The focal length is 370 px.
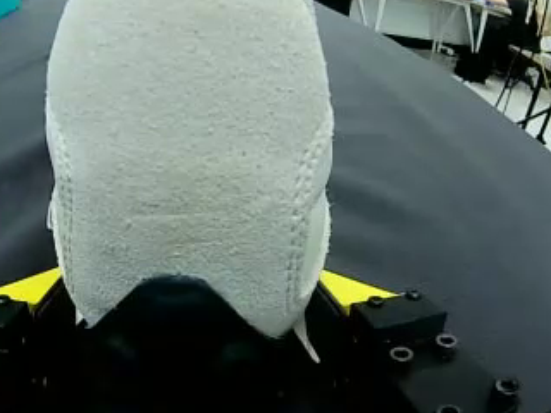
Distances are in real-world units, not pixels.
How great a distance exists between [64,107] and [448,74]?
0.474 m

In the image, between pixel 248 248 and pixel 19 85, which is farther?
pixel 19 85

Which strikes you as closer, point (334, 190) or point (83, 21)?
point (83, 21)

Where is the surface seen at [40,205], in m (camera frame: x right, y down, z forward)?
(-0.114, 0.004, 0.152)

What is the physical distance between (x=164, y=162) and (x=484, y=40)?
4347mm

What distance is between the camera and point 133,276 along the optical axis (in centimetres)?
6.1

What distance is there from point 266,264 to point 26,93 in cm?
28.6

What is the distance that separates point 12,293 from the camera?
7.2cm

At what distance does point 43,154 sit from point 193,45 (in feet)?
0.609

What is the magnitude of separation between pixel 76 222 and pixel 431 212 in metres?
0.184

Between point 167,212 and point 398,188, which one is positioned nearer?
point 167,212

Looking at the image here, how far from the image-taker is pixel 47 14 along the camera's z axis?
488 mm

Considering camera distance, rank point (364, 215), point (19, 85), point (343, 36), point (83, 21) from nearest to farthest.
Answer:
point (83, 21)
point (364, 215)
point (19, 85)
point (343, 36)

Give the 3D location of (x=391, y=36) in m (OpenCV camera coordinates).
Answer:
(1.364, -1.759, 3.558)

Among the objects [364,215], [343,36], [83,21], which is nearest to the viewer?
[83,21]

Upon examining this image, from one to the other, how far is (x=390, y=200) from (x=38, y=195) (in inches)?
7.42

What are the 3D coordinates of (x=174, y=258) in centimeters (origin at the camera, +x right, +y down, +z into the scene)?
(-1.7, 0.9, 6.1)

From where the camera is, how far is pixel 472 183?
22.4 centimetres

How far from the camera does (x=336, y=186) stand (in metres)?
0.202

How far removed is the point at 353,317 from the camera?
8.2 cm

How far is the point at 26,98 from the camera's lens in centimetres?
23.4

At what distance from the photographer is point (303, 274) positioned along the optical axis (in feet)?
0.238

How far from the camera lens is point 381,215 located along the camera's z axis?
0.615 ft
